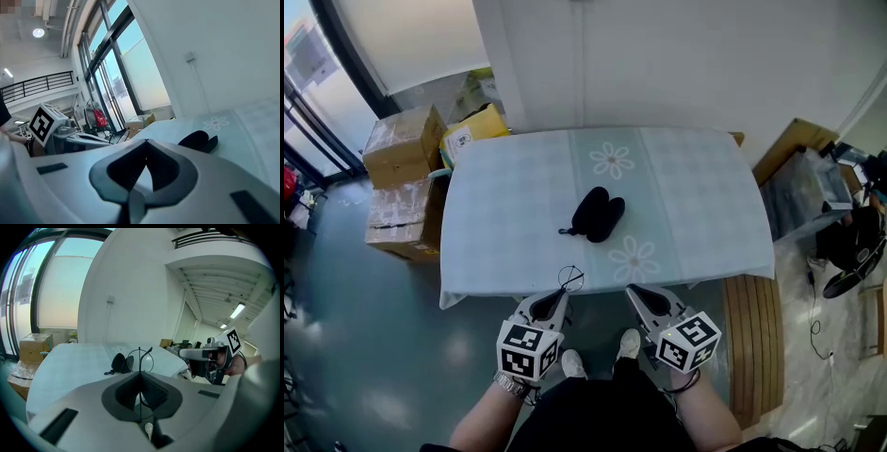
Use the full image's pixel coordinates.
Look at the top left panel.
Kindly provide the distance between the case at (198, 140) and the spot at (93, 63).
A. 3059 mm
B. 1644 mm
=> A
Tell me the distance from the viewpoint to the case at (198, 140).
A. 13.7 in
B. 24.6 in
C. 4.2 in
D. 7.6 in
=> A
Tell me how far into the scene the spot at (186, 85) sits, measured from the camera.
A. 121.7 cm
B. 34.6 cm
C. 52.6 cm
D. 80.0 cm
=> D
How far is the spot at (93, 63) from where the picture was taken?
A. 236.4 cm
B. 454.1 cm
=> A
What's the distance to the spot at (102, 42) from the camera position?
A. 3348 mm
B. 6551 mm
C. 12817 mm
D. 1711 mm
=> D
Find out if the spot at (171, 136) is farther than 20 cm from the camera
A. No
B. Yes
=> B
